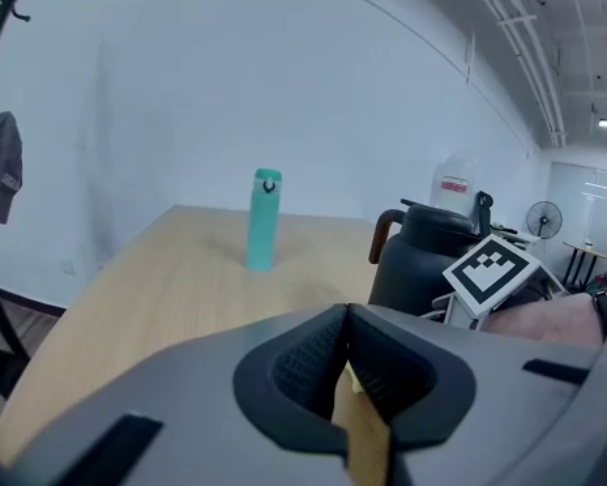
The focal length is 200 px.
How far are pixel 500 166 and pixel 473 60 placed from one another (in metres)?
1.39

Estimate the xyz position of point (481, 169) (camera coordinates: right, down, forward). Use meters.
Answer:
(1.875, -0.741, 1.488)

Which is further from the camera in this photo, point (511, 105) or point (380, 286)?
point (511, 105)

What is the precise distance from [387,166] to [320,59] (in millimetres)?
769

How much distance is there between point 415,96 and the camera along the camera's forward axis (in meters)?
1.01

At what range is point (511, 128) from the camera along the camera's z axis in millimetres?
1480

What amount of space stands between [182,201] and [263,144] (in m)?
0.47

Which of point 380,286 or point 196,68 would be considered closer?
point 380,286

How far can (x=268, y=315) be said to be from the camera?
1.132 feet

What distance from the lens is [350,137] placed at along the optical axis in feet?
3.30

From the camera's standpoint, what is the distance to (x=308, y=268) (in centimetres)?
51.9

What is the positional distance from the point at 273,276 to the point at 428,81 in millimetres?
1685

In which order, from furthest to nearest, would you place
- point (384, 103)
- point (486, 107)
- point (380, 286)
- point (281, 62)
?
point (486, 107) → point (384, 103) → point (281, 62) → point (380, 286)

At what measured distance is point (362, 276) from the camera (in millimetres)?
500

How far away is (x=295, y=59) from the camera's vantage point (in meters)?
0.77

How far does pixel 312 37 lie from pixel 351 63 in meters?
0.27

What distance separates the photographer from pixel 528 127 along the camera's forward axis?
5.338 feet

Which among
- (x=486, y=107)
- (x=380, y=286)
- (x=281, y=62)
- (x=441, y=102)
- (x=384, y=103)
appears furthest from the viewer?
(x=486, y=107)

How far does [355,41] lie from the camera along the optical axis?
779 mm

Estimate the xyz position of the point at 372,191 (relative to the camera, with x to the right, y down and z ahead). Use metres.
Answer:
(0.434, -0.325, 1.175)

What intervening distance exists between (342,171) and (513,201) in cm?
321.1

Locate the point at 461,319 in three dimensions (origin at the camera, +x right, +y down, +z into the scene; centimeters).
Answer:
(11.9, 6.6, 12.4)

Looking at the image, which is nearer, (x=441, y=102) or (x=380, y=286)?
(x=380, y=286)
